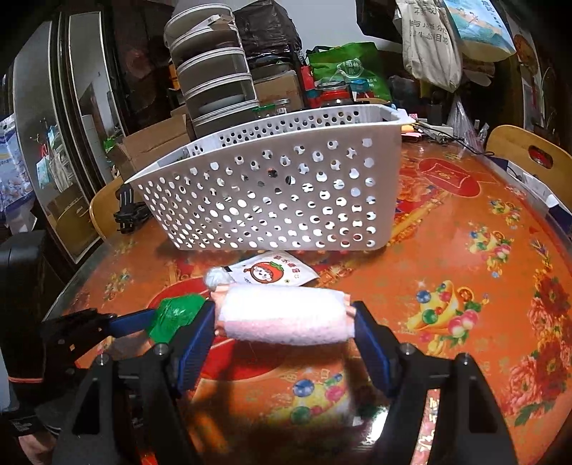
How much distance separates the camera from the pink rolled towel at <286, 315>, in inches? I'd say 4.1in.
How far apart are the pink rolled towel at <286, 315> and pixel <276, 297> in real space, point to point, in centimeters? ~1.2cm
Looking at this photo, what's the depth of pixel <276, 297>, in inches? Depth: 4.4in.
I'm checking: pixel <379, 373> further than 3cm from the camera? yep
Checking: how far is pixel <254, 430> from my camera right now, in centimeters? It's roughly 10.5cm from the lens.
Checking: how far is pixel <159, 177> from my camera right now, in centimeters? It's 18.5cm away.
